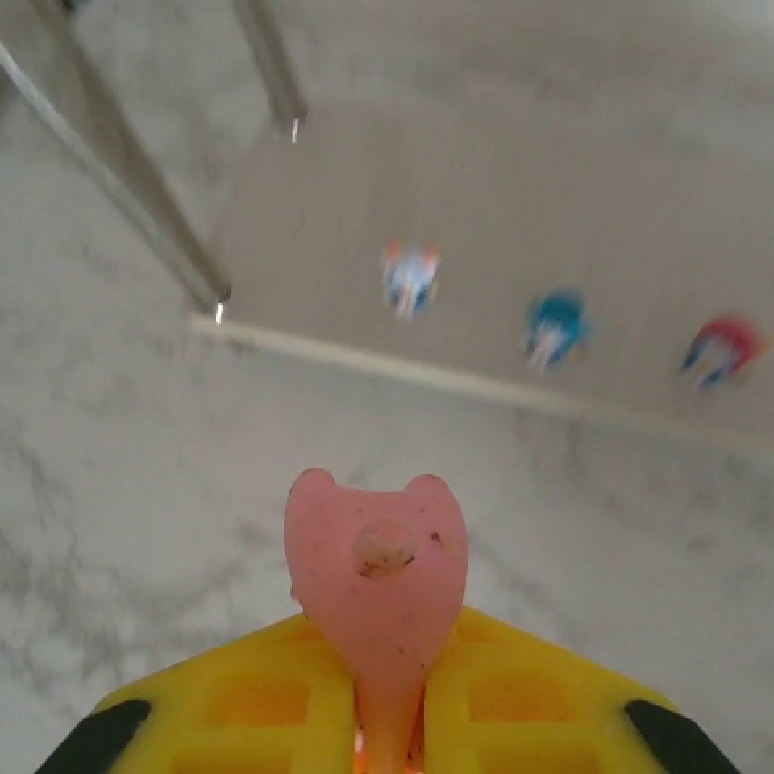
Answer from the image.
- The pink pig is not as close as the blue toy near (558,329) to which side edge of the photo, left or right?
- Right.
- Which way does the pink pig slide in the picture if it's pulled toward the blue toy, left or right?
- Right.
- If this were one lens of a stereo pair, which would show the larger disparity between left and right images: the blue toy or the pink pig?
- The pink pig.
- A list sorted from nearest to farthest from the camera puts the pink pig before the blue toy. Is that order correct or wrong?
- Correct.
